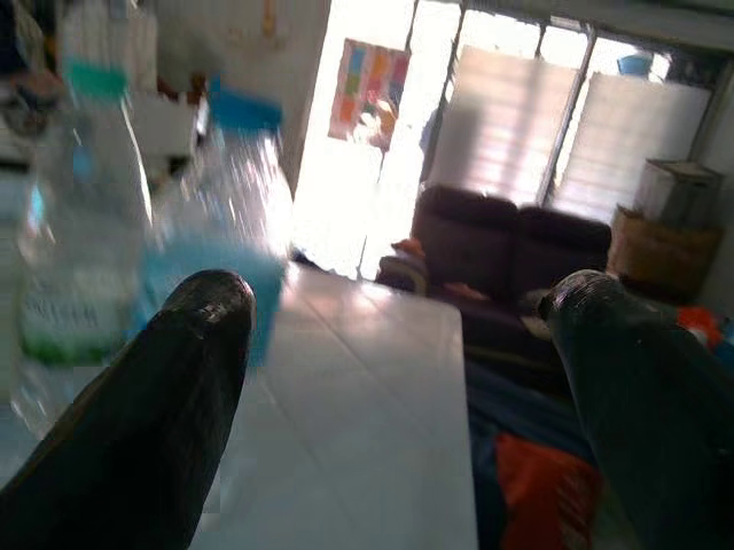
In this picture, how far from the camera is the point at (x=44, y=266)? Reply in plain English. The point at (x=44, y=266) has a depth from the camera of 22.0 cm.
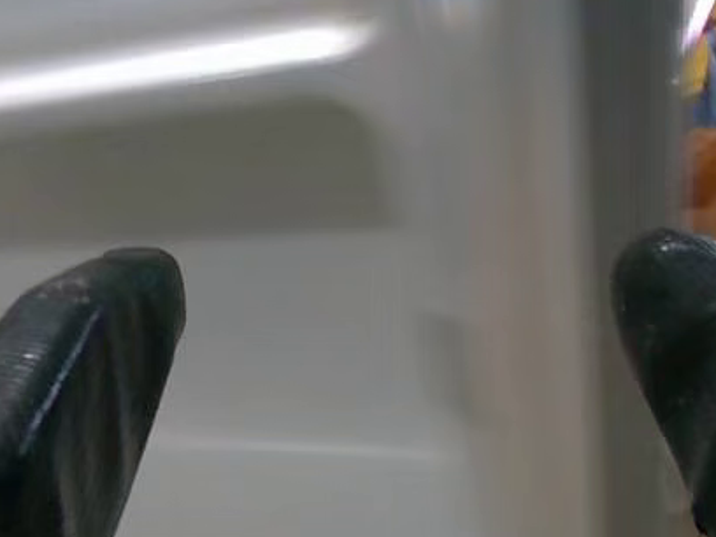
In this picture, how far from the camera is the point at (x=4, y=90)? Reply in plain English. The point at (x=4, y=90) has a depth from the camera of 20.1 cm.
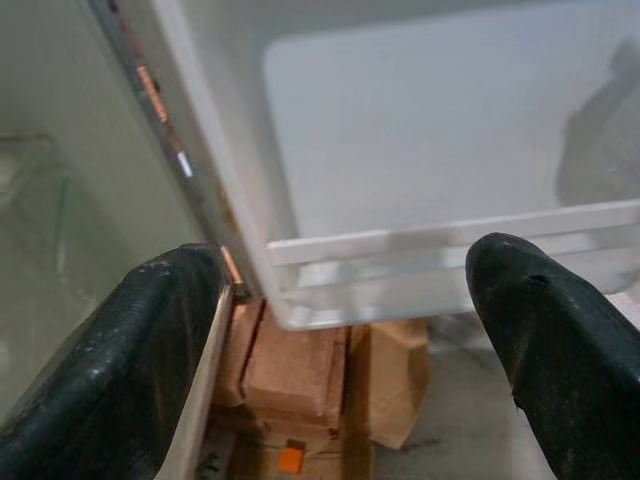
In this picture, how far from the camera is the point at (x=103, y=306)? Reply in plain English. The point at (x=103, y=306) has a depth from the camera of 6.6 cm.
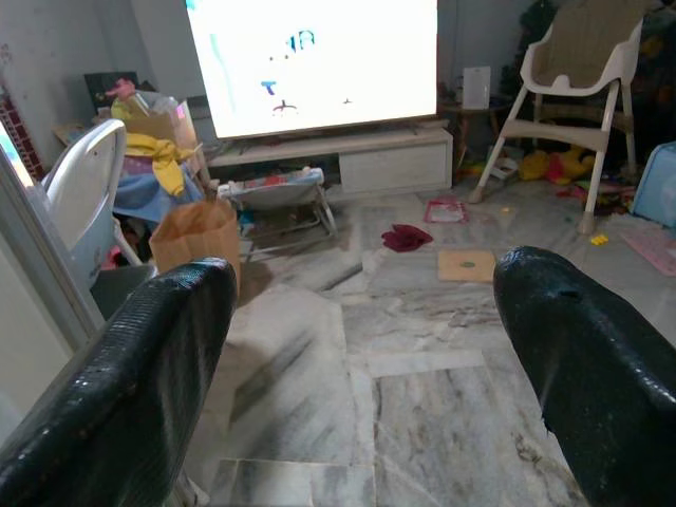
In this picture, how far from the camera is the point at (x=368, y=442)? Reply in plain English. The point at (x=368, y=442) has a depth from the camera of 99.9 cm.
